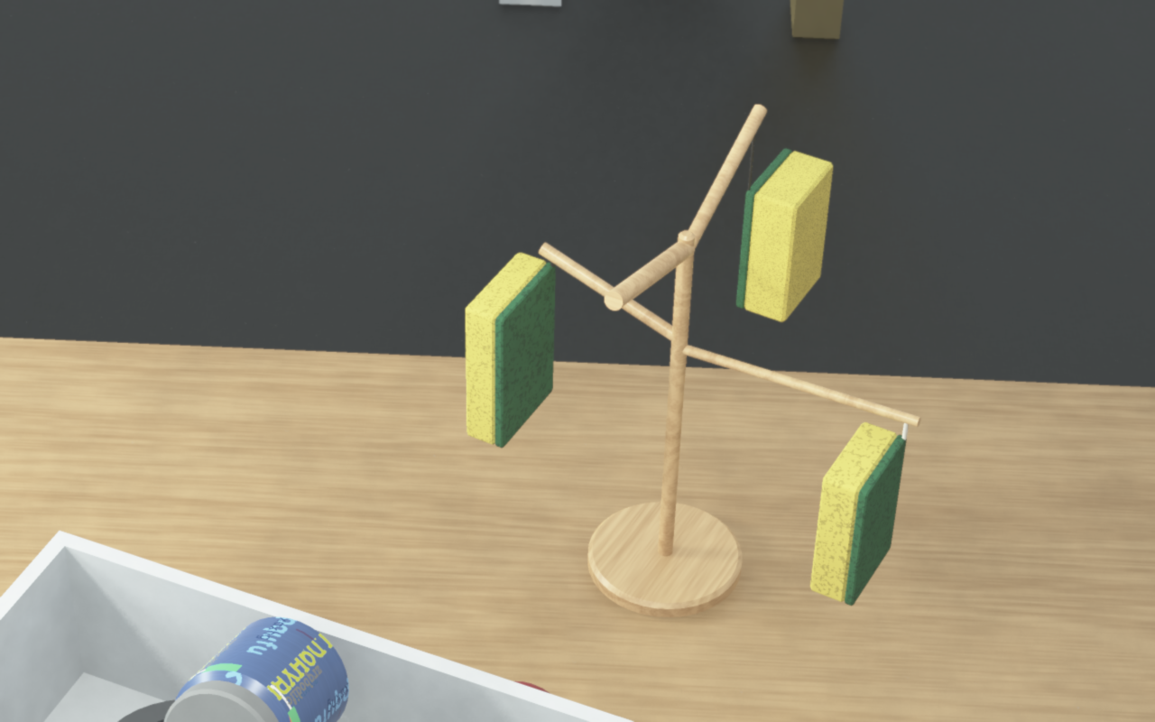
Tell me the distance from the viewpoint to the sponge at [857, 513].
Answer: 1.49 metres
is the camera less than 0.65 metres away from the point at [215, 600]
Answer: no
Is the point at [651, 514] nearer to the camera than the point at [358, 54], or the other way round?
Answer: the point at [651, 514]
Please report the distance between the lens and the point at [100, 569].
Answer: 1.52 metres
